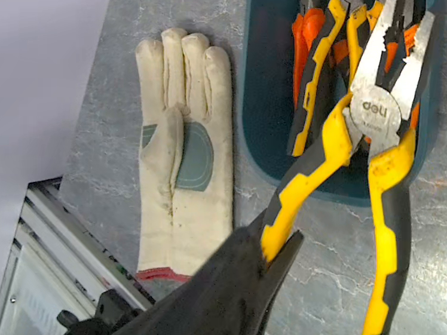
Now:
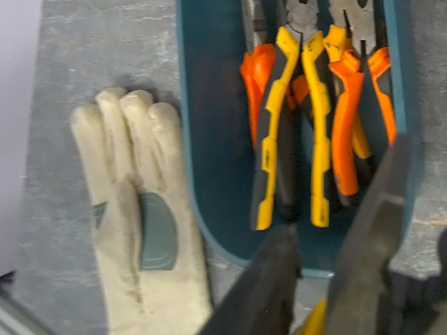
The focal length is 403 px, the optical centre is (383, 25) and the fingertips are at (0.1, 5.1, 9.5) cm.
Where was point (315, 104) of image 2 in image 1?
[352, 64]
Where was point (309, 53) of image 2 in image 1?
[353, 20]
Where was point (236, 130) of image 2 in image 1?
[280, 77]
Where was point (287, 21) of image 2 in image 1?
out of view
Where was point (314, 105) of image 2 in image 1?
[351, 65]
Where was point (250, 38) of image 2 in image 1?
[304, 1]
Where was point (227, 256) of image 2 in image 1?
[256, 181]
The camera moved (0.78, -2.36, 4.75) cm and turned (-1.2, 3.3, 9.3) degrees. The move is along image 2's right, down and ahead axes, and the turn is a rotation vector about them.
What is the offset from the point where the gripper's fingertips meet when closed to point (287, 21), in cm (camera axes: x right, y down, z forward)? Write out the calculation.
In image 1: out of view, so can't triangulate
Estimated depth ≈ 30.8 cm
Right of the camera = (x - centre x) · depth / focal length = (287 - 383) · 30.8 / 403 = -7.3 cm
Down from the camera = (y - centre y) · depth / focal length = (21 - 25) · 30.8 / 403 = -0.3 cm
Offset = (right, down, depth) - fingertips = (-7.3, -0.3, 30.8) - (0.1, 5.1, 9.5) = (-7.4, -5.4, 21.3) cm
Between the fingers? no
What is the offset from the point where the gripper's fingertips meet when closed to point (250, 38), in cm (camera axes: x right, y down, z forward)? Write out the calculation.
In image 1: (304, 1)
Lens distortion: small, but non-square pixels can throw off triangulation
Estimated depth ≈ 31.3 cm
Right of the camera = (x - centre x) · depth / focal length = (250 - 383) · 31.3 / 403 = -10.3 cm
Down from the camera = (y - centre y) · depth / focal length = (38 - 25) · 31.3 / 403 = 1.0 cm
Offset = (right, down, depth) - fingertips = (-10.3, 1.0, 31.3) - (0.1, 5.1, 9.5) = (-10.4, -4.1, 21.8) cm
Between the fingers? no
